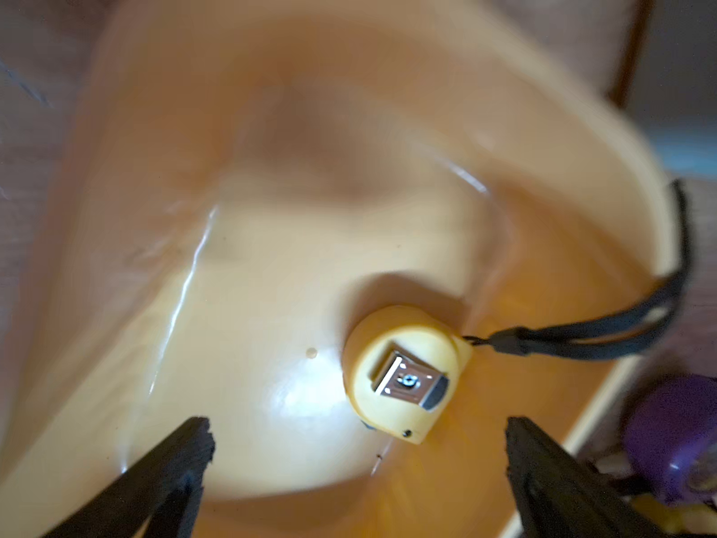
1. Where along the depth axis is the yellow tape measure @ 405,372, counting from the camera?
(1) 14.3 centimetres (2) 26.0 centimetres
(1)
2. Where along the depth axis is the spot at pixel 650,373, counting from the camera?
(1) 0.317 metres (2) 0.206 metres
(2)
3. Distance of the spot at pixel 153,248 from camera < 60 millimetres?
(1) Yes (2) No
(2)
